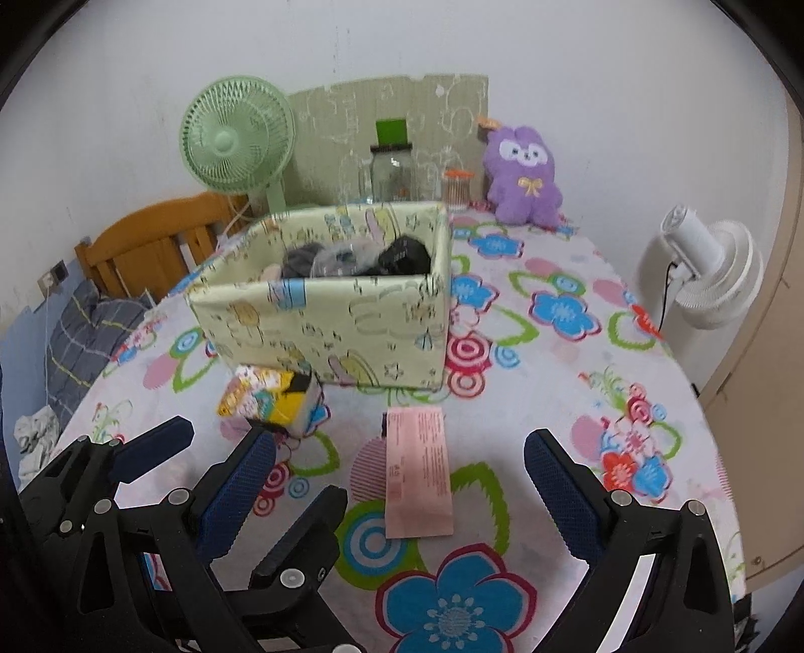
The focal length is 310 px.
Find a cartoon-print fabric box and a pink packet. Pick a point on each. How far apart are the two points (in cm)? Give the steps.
Cartoon-print fabric box: pixel (356, 329), depth ~ 19.5 cm
Pink packet: pixel (417, 472), depth ~ 17.7 cm
Offset across the image ~ 9.5 cm
Depth offset = 19.5 - 17.7 = 1.8 cm
Total distance = sqrt(offset across the image**2 + depth offset**2) = sqrt(9.5**2 + 1.8**2) = 9.7 cm
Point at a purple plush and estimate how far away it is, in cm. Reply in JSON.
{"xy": [520, 166], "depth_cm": 43.7}
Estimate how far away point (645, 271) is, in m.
0.62
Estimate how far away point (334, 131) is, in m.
0.52
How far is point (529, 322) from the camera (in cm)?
28.4
